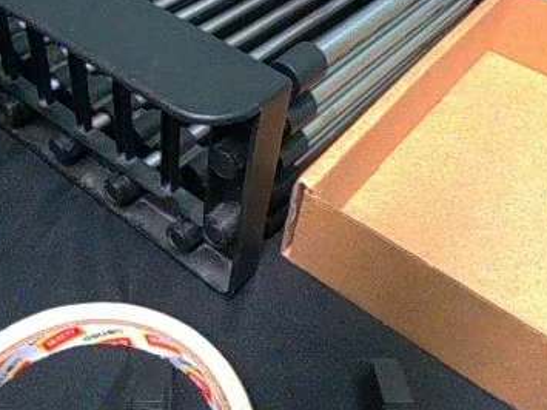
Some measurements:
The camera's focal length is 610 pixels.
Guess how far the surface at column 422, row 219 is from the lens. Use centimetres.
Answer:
24.5 centimetres.
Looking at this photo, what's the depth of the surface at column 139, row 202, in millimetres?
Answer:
229 millimetres.
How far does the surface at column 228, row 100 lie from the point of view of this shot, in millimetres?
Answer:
143 millimetres.
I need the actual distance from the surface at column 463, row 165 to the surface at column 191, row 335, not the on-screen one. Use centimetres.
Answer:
14.9 centimetres.
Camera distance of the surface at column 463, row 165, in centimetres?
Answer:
27.0 centimetres.
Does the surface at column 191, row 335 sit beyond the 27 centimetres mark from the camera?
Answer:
No.
